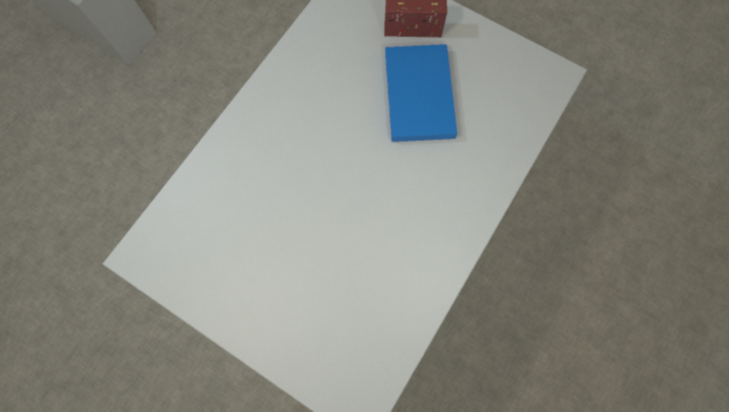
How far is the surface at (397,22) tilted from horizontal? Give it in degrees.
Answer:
90
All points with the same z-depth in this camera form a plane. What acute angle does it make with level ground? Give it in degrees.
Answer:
16
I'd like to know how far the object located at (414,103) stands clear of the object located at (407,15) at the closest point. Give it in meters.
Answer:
0.034
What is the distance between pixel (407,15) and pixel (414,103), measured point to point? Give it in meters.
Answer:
0.187
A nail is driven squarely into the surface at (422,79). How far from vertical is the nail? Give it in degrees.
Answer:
0
